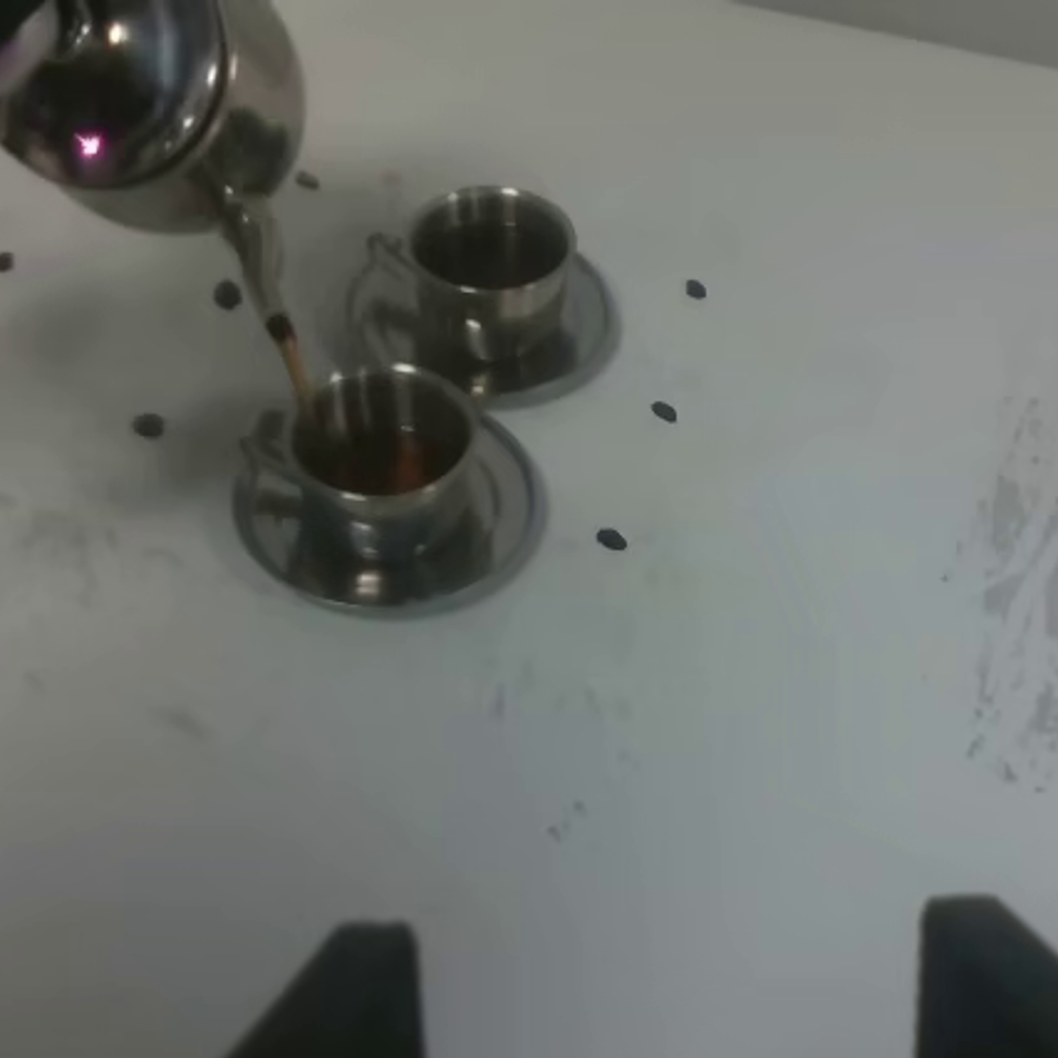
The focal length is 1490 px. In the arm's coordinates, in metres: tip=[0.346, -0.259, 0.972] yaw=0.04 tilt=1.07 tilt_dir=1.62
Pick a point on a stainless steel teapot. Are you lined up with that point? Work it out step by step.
Stainless steel teapot: pixel (157, 100)
Spot straight below the gripper: below the image
Error right in the image ≈ -0.107 m
Error up in the image ≈ 0.266 m
Image right, in the arm's axes = (cos(yaw), sin(yaw)) = (cos(0.04), sin(0.04)) = (0.999, 0.040)
Image up, in the arm's axes = (-sin(yaw), cos(yaw)) = (-0.040, 0.999)
Move = error right × image right + error up × image up = -0.107 × (0.999, 0.040) + 0.266 × (-0.040, 0.999) = (-0.118, 0.261) m
Goal = tip + move = (0.346, -0.259) + (-0.118, 0.261) = (0.228, 0.002) m
Length of the move = √((-0.118)² + 0.261²) = 0.286 m
Lined up (within 0.02 m)? 0.286 ≥ 0.02, so no
